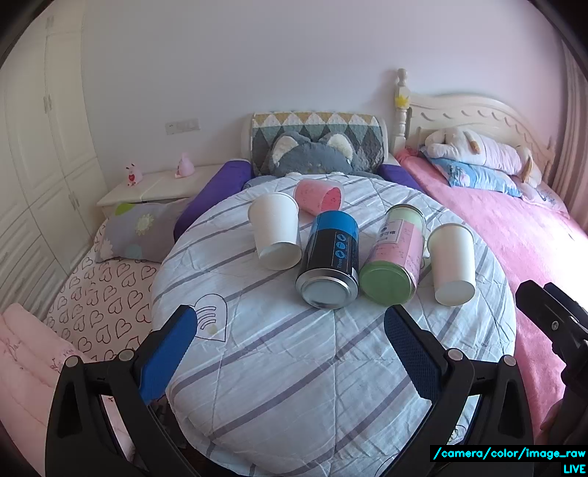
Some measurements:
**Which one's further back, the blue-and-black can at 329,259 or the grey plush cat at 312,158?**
the grey plush cat

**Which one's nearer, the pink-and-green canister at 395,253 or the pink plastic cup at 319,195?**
the pink-and-green canister

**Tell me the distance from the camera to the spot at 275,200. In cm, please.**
30.2cm

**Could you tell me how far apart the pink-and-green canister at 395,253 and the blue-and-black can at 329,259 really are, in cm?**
7.1cm

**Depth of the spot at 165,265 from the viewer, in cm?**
30.3cm

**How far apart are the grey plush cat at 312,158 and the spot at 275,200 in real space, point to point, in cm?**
71.2cm

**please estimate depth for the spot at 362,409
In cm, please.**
14.9cm

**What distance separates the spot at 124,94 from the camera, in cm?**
100.7cm

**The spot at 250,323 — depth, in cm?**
22.7cm

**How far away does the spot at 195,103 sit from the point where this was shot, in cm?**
109.6cm

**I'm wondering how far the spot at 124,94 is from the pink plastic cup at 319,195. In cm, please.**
167.0cm

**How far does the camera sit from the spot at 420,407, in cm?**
13.7cm

